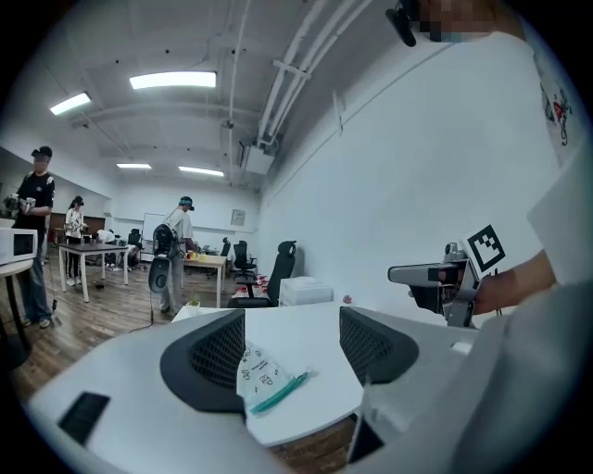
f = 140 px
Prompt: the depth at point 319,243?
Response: 120.7 centimeters

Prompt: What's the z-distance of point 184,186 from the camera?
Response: 392.1 centimeters

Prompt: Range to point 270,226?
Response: 306.4 centimeters

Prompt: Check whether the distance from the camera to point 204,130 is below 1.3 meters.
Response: No

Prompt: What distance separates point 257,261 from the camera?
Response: 418.0 centimeters

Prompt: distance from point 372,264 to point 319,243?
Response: 56.6 centimeters

